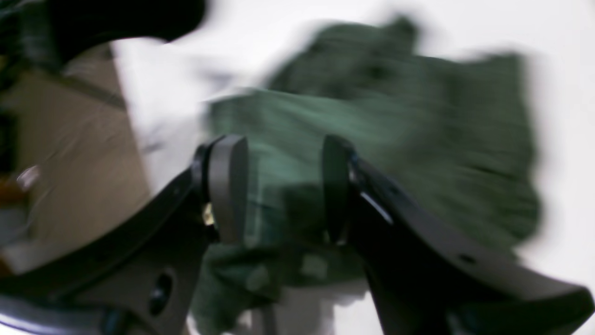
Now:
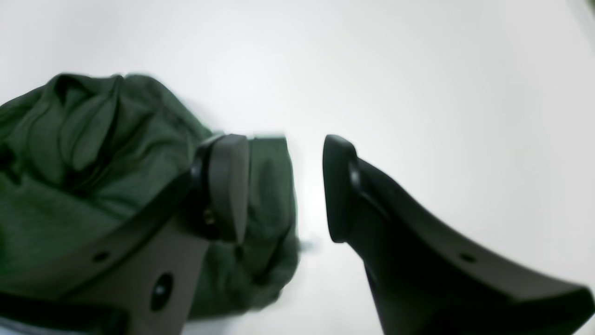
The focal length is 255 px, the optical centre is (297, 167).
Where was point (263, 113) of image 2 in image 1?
[486, 33]
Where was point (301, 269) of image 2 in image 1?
[541, 255]
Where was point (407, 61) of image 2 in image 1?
out of view
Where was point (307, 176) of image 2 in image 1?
[559, 117]
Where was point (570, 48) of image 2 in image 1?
out of view
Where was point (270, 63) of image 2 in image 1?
out of view
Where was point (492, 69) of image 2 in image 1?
out of view
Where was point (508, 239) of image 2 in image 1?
out of view
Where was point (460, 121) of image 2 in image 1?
out of view
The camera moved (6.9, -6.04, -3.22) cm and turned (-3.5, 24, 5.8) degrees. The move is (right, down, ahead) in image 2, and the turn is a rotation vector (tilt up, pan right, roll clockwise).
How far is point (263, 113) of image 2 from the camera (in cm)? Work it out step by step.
In image 1: (486, 33)
Lens distortion: small
With the camera's turn undone = (486, 33) rotated by (3.5, -24, -5.8) degrees = (345, 27)
Parallax in y = 27 - 113 = -86 px
Pixels from centre = 27 - 167 = -140 px
Depth = (focal length * move down - pixels from centre * move ahead) / parallax = (255 * (-6.04) - (-140) * (-3.22)) / (-86) = (-1540.2 - 450.8) / (-86) = -1991 / (-86) = 23.2 cm
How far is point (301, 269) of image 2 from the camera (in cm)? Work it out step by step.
In image 1: (541, 255)
Lens distortion: small
With the camera's turn undone = (541, 255) rotated by (3.5, -24, -5.8) degrees = (391, 205)
Parallax in x = 391 - 301 = 90 px
Pixels from centre = 391 - 297 = 94 px
Depth = (focal length * move right - pixels from centre * move ahead) / parallax = (255 * 6.9 - 94 * (-3.22)) / 90 = (1759.5 - (-302.68)) / 90 = 2062.18 / 90 = 22.9 cm
